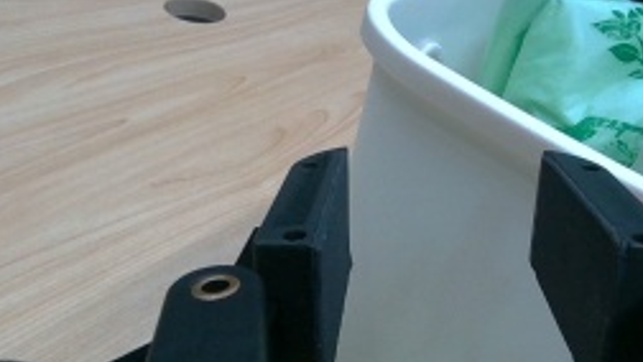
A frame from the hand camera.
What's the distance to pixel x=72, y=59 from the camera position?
roughly 39.0 cm

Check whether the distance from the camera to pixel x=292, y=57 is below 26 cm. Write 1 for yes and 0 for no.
0

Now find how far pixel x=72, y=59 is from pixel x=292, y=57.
roughly 15.6 cm

